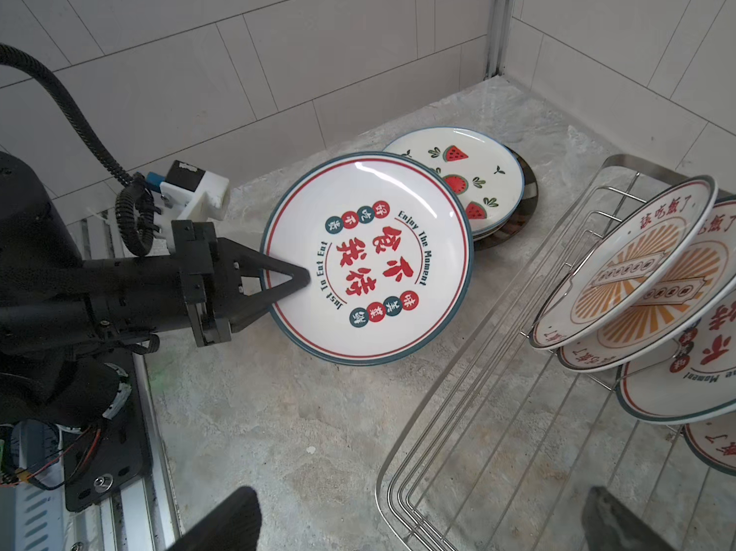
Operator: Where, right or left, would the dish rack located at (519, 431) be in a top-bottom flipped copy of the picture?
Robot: Right
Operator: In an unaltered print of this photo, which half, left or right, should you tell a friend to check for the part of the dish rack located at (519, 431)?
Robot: Right
